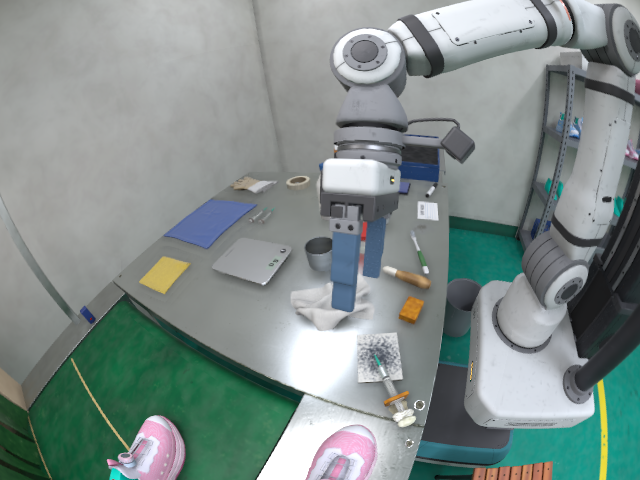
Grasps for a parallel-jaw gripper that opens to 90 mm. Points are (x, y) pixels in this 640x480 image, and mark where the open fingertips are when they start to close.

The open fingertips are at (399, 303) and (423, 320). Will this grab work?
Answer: Yes

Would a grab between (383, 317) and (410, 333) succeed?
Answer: No

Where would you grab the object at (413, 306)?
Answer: [[399, 307], [423, 316]]

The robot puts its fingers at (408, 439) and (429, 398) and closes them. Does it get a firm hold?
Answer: No

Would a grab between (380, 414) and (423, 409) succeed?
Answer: Yes

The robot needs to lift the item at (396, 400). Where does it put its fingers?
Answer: [[389, 431], [411, 390]]

